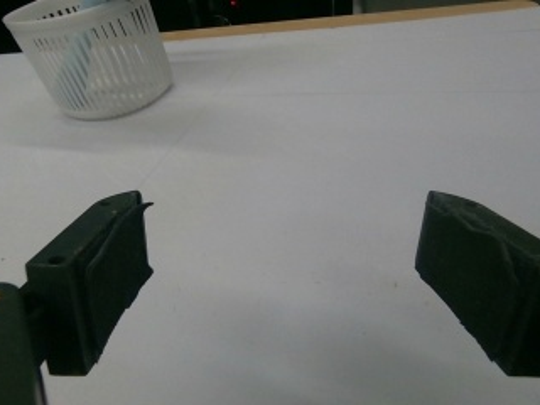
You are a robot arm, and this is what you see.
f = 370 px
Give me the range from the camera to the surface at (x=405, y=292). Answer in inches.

6 in.

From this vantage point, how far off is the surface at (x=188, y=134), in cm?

30 cm.

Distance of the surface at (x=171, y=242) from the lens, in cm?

21 cm.

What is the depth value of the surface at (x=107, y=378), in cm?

16 cm.

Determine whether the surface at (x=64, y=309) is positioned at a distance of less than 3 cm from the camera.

Nope.

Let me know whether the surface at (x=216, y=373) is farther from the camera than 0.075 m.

Yep.

